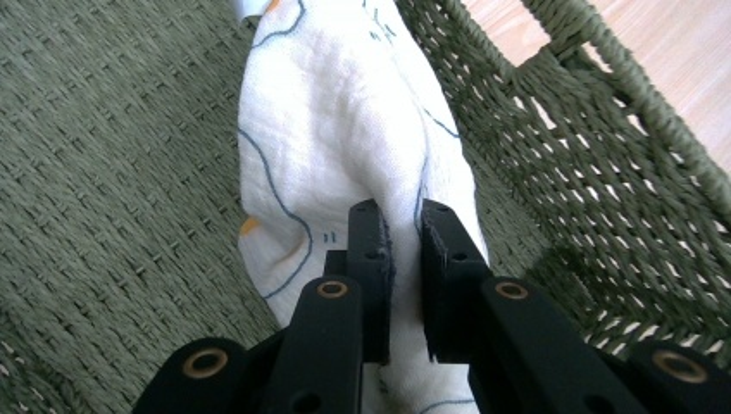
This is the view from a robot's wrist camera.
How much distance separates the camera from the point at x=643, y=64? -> 25.5 centimetres
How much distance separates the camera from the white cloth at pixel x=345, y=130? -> 10.8 centimetres
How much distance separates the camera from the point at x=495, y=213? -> 22.5 centimetres
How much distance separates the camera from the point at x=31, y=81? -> 19.4 centimetres
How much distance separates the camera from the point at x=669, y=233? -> 14.6 centimetres
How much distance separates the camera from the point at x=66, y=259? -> 18.9 centimetres
